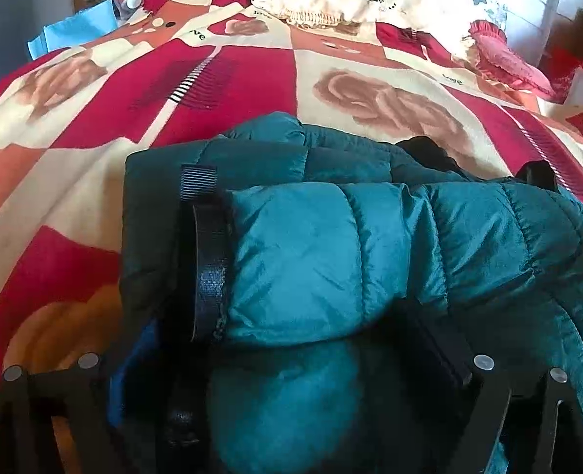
- pixel (x=318, y=217) to the patterned bed cover at (x=46, y=140) dist (inches): 13
- the teal puffer jacket at (x=338, y=257) depth value (inches): 4
